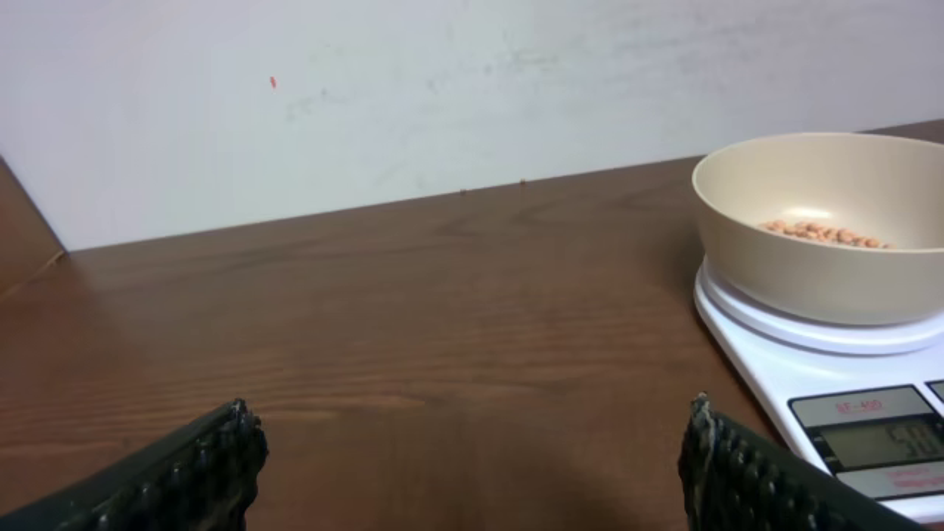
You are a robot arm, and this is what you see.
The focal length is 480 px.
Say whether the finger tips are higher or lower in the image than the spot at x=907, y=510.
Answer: higher
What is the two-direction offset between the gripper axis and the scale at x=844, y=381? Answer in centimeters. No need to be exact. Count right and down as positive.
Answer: (+20, +10)
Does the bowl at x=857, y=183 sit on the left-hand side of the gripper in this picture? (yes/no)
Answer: no
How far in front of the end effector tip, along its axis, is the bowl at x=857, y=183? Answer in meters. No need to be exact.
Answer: 0.26
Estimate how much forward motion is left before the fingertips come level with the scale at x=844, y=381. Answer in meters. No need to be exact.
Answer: 0.14
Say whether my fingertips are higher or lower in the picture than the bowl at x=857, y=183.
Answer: lower
